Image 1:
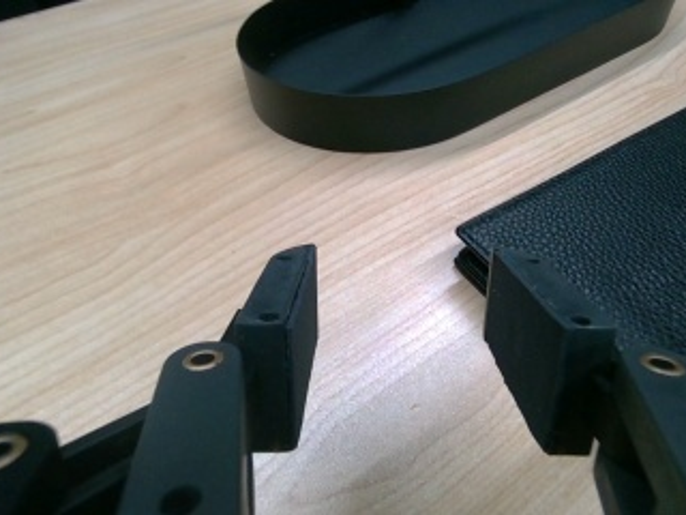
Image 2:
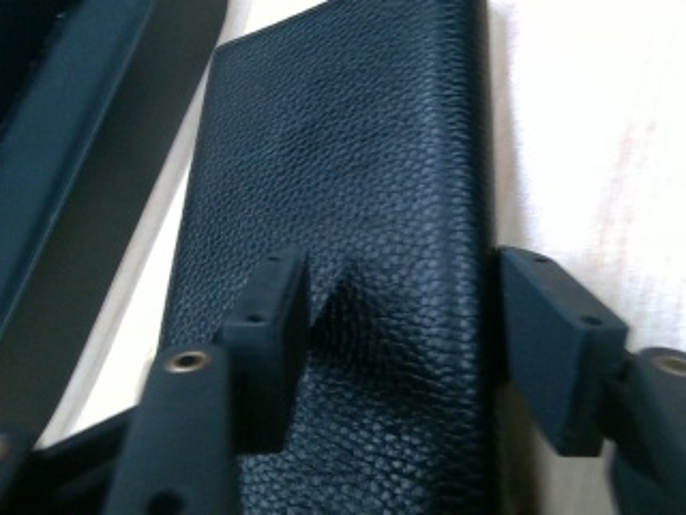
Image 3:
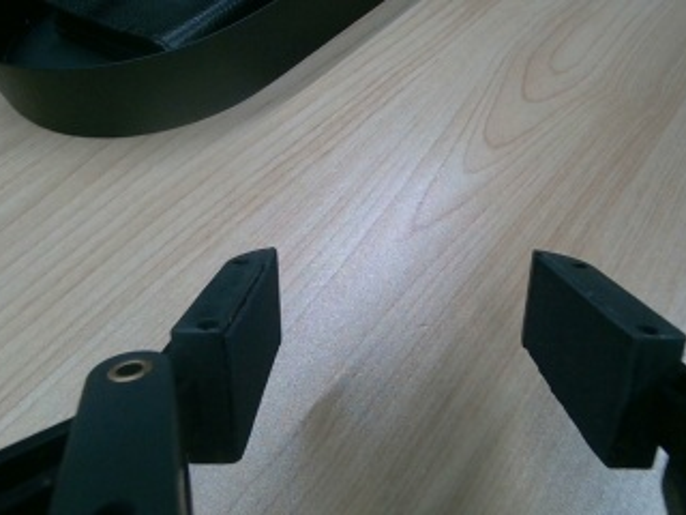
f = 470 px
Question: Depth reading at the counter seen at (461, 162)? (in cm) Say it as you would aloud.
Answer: Sixteen centimetres.

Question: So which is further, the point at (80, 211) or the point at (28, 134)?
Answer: The point at (28, 134).

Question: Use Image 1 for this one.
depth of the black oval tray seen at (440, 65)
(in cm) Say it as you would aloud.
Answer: Twenty-eight centimetres.

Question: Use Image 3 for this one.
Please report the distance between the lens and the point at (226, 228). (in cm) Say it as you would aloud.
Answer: Sixteen centimetres.

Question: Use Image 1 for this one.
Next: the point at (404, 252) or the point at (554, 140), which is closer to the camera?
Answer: The point at (404, 252).

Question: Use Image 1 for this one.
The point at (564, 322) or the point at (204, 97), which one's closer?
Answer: The point at (564, 322).

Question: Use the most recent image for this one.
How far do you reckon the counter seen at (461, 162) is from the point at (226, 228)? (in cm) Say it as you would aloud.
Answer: Eight centimetres.

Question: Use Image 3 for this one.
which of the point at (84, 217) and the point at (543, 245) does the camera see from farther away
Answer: The point at (84, 217).

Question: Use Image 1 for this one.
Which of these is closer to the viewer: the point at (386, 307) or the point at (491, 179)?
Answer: The point at (386, 307).

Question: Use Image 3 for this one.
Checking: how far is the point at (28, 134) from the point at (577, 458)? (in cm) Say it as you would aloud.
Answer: Twenty-three centimetres.

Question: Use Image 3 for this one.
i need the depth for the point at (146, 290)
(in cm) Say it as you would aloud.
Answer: Fifteen centimetres.

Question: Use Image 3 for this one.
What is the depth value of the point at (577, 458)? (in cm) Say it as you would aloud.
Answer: Eleven centimetres.

